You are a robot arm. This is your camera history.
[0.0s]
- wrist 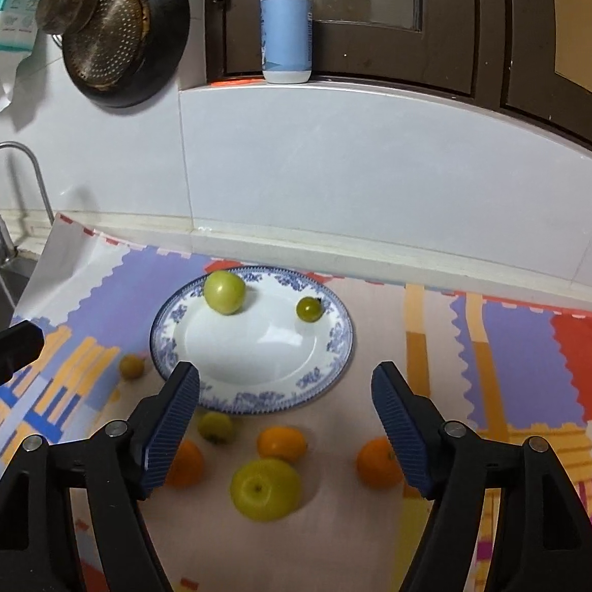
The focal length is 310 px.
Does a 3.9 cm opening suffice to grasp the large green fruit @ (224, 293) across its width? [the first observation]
Nope.
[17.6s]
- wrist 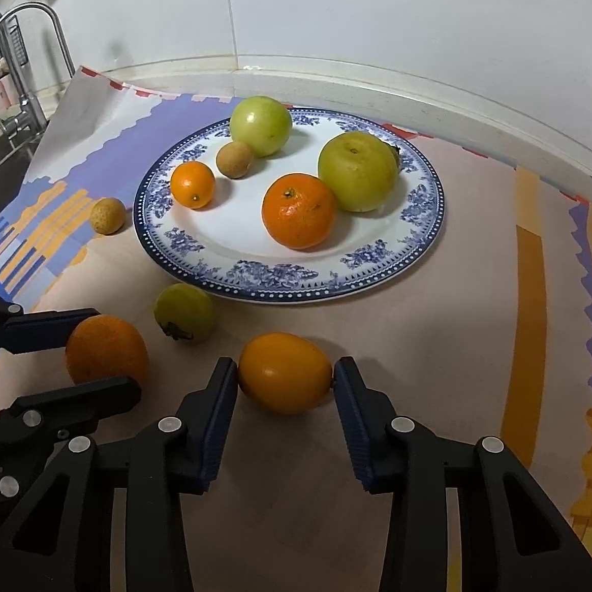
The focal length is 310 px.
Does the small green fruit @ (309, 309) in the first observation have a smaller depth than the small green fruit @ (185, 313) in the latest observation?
Nope.
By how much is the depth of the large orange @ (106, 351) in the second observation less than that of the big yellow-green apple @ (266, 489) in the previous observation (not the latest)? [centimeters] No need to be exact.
6
